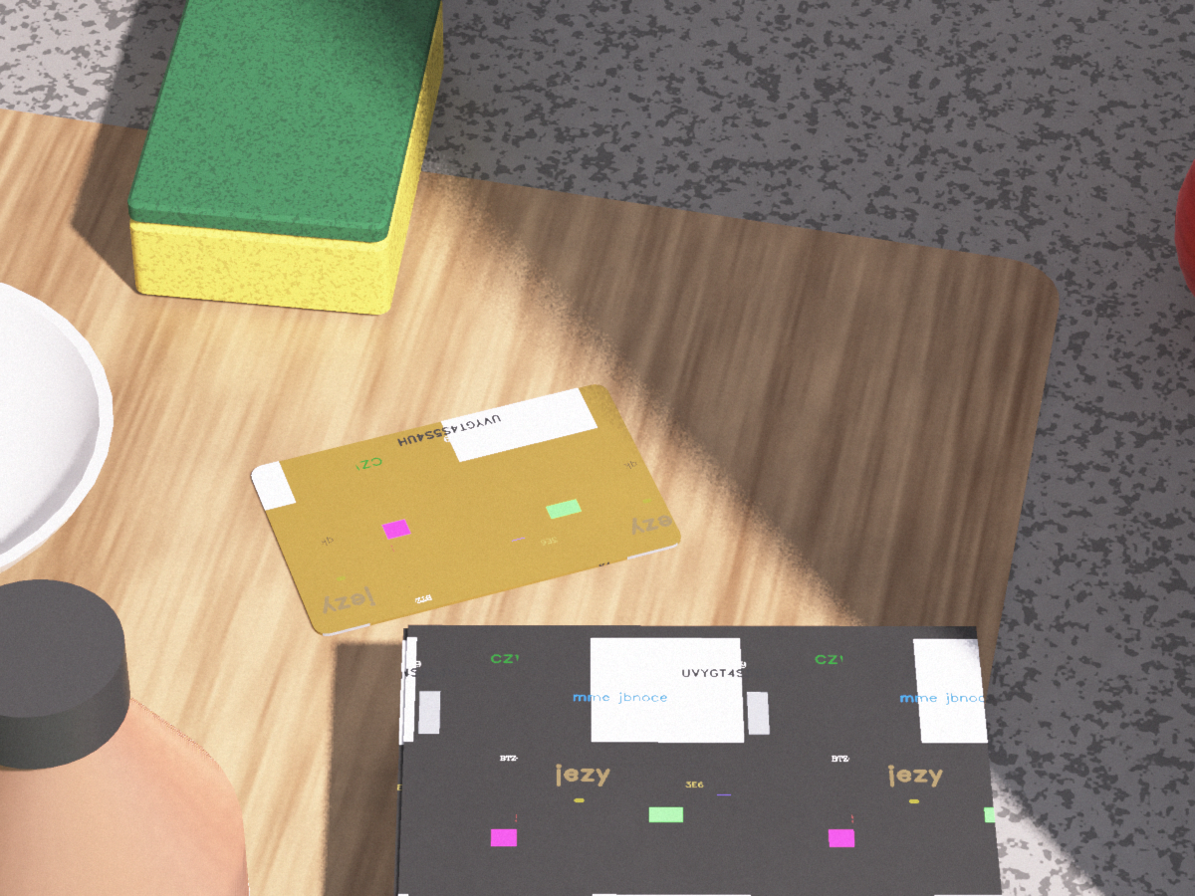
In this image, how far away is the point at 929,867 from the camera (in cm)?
80.1

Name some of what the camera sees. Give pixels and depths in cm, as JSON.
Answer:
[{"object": "card", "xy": [463, 509], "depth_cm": 90.8}]

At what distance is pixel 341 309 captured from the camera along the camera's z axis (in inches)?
37.39

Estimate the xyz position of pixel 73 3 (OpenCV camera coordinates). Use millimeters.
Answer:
(-135, -114, 1033)

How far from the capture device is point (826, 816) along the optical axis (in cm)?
81.0

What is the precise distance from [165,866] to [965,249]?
1.178ft

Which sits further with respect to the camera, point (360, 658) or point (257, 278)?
point (257, 278)

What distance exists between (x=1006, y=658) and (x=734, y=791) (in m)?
0.094

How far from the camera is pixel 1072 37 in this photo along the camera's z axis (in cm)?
102.8

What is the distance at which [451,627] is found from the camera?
0.844m

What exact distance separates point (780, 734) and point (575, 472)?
114mm

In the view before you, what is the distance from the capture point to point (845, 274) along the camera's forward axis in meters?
0.964

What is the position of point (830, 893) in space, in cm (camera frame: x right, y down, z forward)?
(4.6, 8.8, 79.6)

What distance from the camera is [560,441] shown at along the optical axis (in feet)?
3.027

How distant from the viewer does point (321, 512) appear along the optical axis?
2.974 feet

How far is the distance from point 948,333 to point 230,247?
0.170 m

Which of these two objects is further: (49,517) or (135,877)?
(49,517)

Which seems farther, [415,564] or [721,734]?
[415,564]
